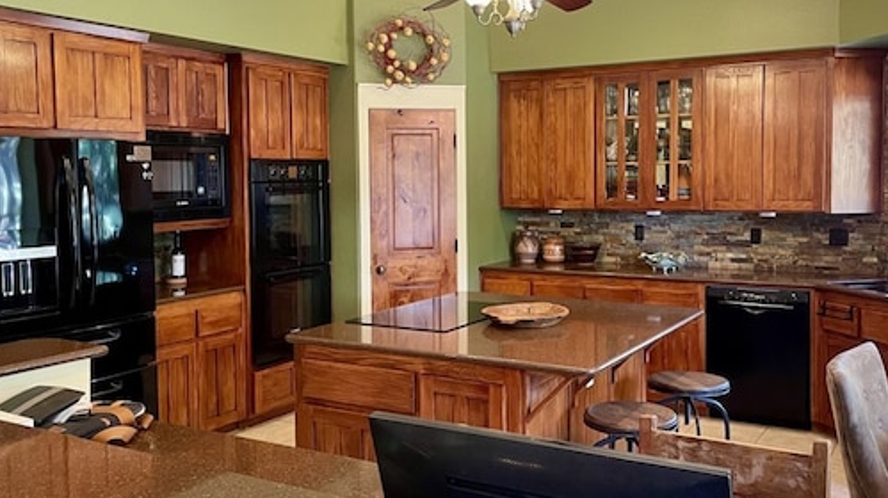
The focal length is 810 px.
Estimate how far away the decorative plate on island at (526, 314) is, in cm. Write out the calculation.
Opposite edges: (482, 315), (570, 311)
Real size ≈ 37.3 cm
Size in the image = √((570 − 482)² + (315 − 311)²) = 88 px
Depth = focal length × real size ÷ size in the image = 810 × 37.3 ÷ 88 = 343.3 cm
